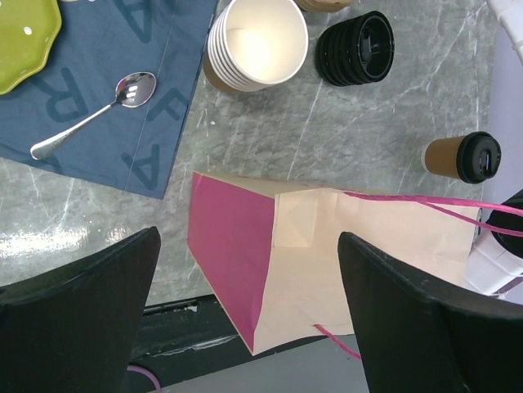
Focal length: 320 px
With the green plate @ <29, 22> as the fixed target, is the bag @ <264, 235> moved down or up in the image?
up
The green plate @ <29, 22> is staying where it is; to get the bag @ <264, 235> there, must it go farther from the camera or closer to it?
farther
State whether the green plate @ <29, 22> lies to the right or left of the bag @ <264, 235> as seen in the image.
left
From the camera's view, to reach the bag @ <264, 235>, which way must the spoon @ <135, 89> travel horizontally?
right
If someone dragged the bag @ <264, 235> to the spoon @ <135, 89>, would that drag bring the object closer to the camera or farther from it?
farther
